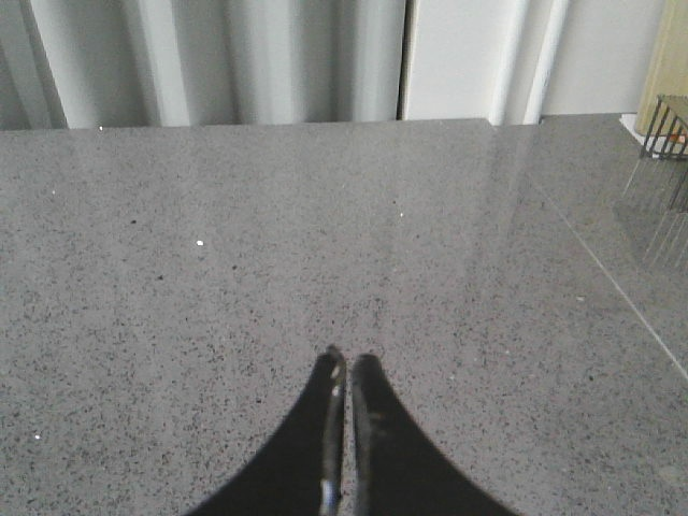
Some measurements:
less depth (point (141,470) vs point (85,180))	point (141,470)
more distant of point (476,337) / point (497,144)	point (497,144)
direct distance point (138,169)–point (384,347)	361mm
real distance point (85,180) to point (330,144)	274mm
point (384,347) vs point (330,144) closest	point (384,347)
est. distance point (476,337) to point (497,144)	334mm
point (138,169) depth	582mm
